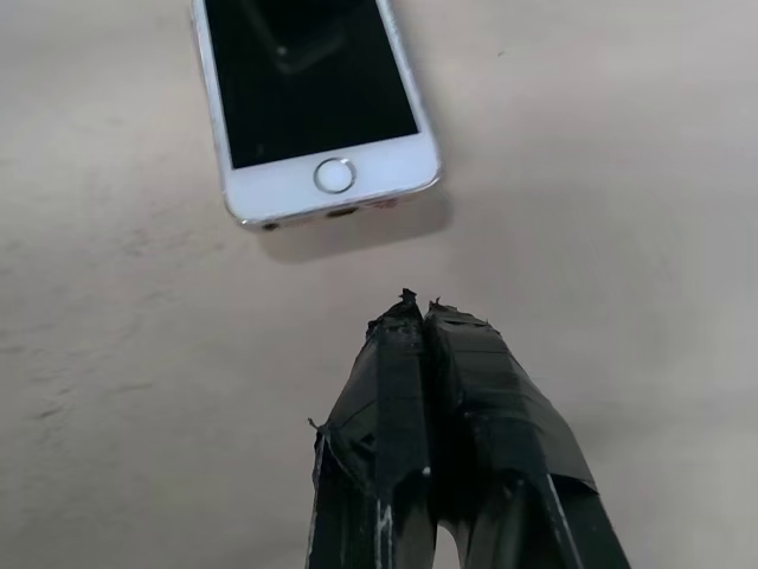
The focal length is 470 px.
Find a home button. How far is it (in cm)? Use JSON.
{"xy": [334, 177], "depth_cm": 12.3}
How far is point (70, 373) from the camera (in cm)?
11.6
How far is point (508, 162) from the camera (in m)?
0.131
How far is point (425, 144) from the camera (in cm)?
12.7
